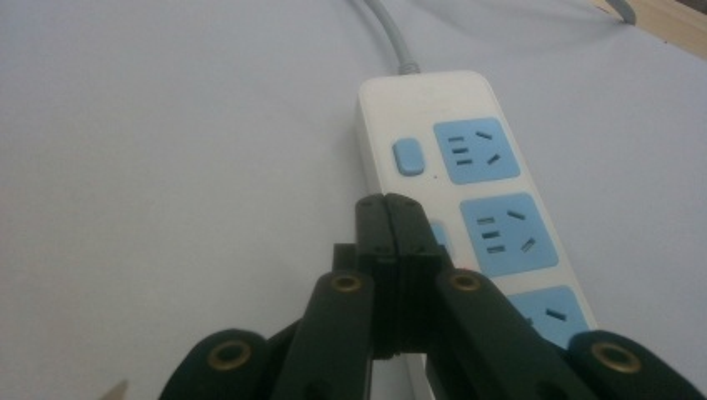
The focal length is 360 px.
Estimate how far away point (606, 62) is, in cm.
24.8
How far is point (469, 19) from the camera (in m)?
0.26
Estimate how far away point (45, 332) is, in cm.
14.9
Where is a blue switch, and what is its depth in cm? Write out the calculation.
Position in the image: (406, 147)
Endpoints: (395, 160), (421, 154)
Apparent size = sqrt((421 - 395)^2 + (160 - 154)^2) = 27 px
Physical size: about 1.2 cm
Depth = focal length * physical size / apparent size = 360 * 1.2 / 27 = 16.0 cm
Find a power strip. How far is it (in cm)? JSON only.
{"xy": [441, 154], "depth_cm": 16.7}
